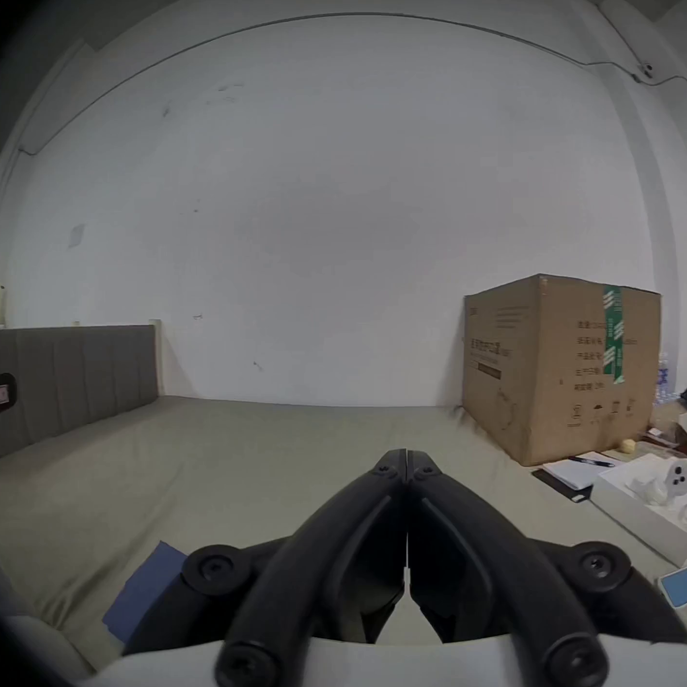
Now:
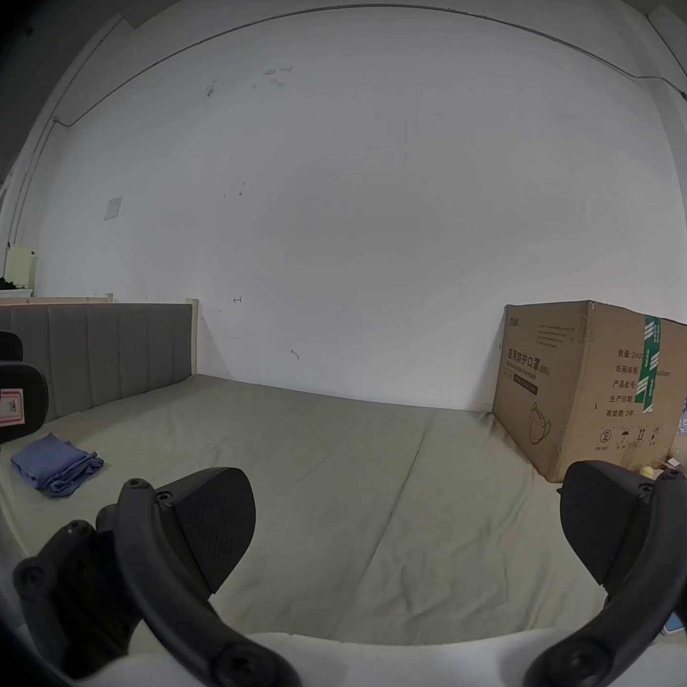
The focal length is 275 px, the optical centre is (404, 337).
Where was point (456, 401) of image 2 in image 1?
[424, 398]
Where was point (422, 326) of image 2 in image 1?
[381, 325]
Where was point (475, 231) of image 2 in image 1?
[427, 227]
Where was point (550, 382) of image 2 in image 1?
[512, 364]
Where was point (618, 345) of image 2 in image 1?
[577, 317]
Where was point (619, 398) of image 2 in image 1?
[585, 370]
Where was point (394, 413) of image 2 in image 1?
[360, 415]
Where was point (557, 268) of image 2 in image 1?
[514, 255]
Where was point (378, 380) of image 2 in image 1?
[342, 384]
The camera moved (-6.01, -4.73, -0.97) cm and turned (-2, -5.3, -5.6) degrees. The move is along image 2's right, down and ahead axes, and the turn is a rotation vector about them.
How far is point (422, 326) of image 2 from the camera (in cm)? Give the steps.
Match in image 1: (381, 325)
Lens distortion: small
With the camera's turn undone = (381, 325) rotated by (2, 5.3, 5.6) degrees = (408, 314)
Shift in x = 408 - 422 = -14 px
Pixels from centre = 408 - 404 = 4 px
Depth = (focal length · move right - pixels from centre · move ahead) / shift = (275 · (-6.01) - 4 · (-0.97)) / (-14) = (-1652.75 - (-3.88)) / (-14) = -1648.87 / (-14) = 117.8 cm
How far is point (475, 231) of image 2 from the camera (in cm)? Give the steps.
Match in image 1: (427, 227)
Lens distortion: too large to triangulate
Depth ≈ 116.3 cm
